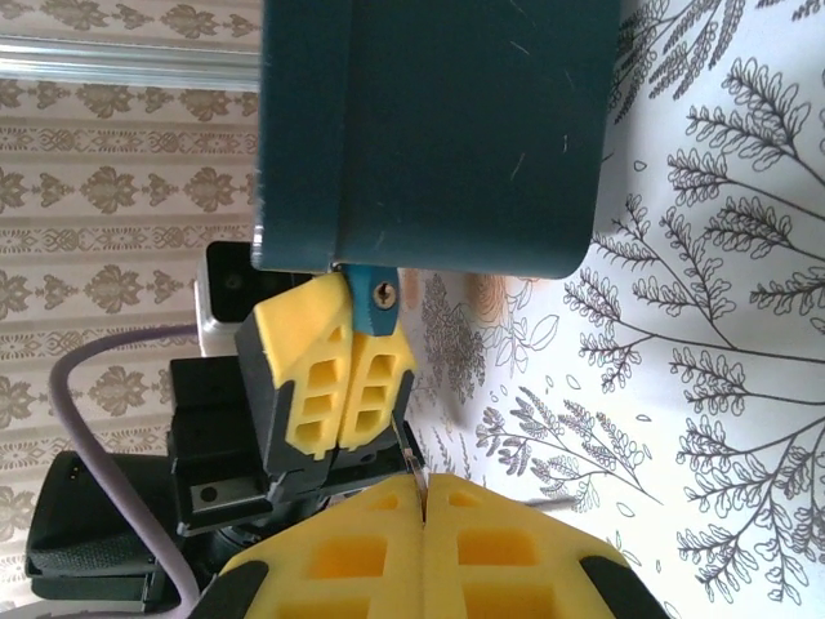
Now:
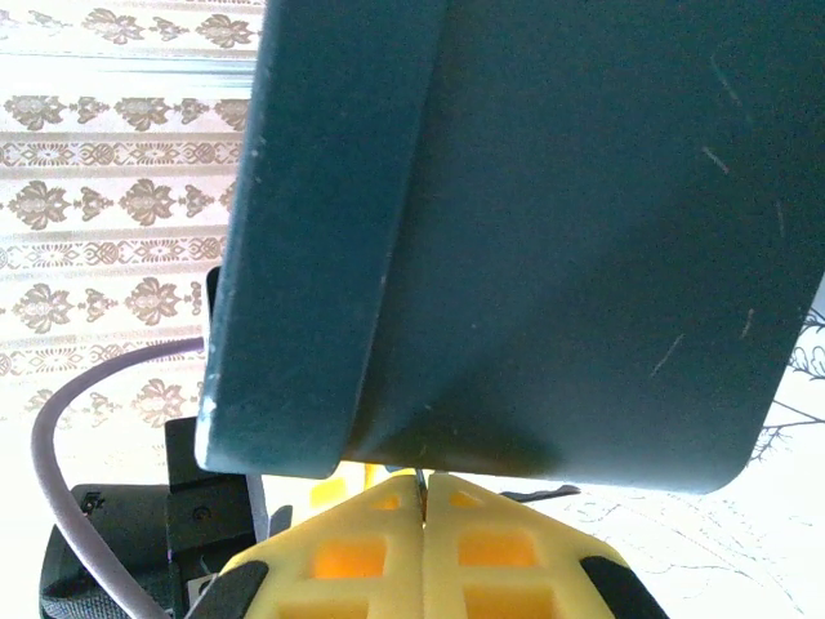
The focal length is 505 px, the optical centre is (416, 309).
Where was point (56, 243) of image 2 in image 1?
[13, 228]
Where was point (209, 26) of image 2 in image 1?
[174, 16]
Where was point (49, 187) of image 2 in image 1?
[6, 172]
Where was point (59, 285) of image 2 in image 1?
[16, 271]
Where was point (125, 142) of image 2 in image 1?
[87, 129]
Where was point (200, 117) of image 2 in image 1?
[164, 107]
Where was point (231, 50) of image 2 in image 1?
[196, 41]
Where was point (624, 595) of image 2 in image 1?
on the gripper
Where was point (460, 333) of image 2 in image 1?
moved
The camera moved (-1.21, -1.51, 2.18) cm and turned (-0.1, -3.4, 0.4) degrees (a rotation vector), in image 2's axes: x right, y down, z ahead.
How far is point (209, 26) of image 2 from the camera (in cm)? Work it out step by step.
In image 1: (174, 16)
Lens distortion: small
Corrected for the turn = (174, 16) rotated by (0.1, 3.4, -0.4) degrees = (208, 24)
Shift in y = 24 − 26 = -2 px, too small to triangulate
Depth by eye ≈ 65.0 cm
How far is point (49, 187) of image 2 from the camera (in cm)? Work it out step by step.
In image 1: (6, 172)
Lens distortion: small
Corrected for the turn = (6, 172) rotated by (0.1, 3.4, -0.4) degrees = (52, 180)
Shift in y = 180 − 187 = -7 px, too small to triangulate
Depth by eye ≈ 68.6 cm
